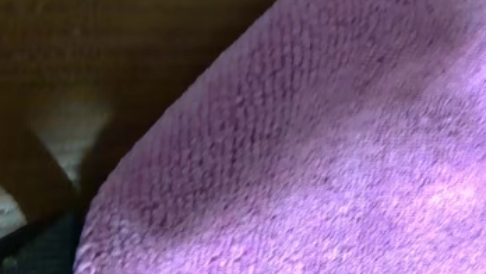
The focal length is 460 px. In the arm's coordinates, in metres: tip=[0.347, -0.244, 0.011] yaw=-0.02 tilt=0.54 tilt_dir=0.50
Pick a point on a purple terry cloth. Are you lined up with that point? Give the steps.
Purple terry cloth: pixel (432, 101)
Where the gripper would land: (249, 201)
Gap right in the picture ~ 0.058 m
Gap up in the picture ~ 0.018 m
Picture right, in the arm's axes = (cos(yaw), sin(yaw)) = (cos(-0.02), sin(-0.02)) = (1.000, -0.020)
Picture up, in the arm's axes = (-sin(yaw), cos(yaw)) = (0.020, 1.000)
Move = gap right * picture right + gap up * picture up = 0.058 * (1.000, -0.020) + 0.018 * (0.020, 1.000) = (0.058, 0.017) m
Goal = tip + move = (0.347, -0.244) + (0.058, 0.017) = (0.405, -0.227) m
Distance to move = sqrt(0.058**2 + 0.017**2) = 0.060 m
Lined up (within 0.02 m)? 0.060 >= 0.02, so no
